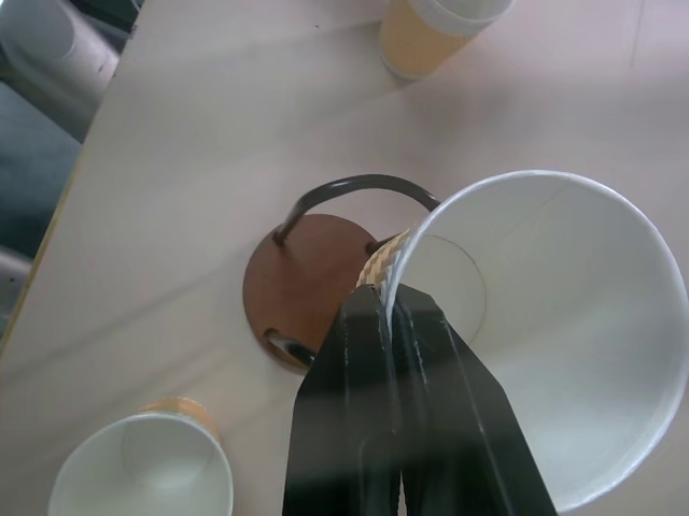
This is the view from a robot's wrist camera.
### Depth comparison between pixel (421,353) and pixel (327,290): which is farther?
pixel (327,290)

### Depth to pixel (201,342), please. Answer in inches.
10.6

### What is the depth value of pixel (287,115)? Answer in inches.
11.8

